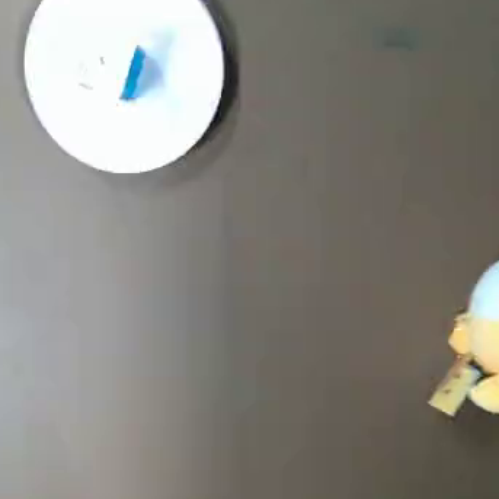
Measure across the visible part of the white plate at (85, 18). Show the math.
True size ≈ 18.6 cm
Edges: (25, 77), (223, 77)
Size in the image = 223 - 25 = 198 px
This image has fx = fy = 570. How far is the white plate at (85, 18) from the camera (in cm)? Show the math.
Depth = focal length * true size / size in the image = 570 * 18.6 / 198 = 53.5 cm
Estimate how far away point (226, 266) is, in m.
0.588
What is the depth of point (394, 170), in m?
0.558
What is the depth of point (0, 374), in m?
0.626
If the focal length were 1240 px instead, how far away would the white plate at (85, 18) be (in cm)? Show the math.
Depth = focal length * true size / size in the image = 1240 * 18.6 / 198 = 116.5 cm
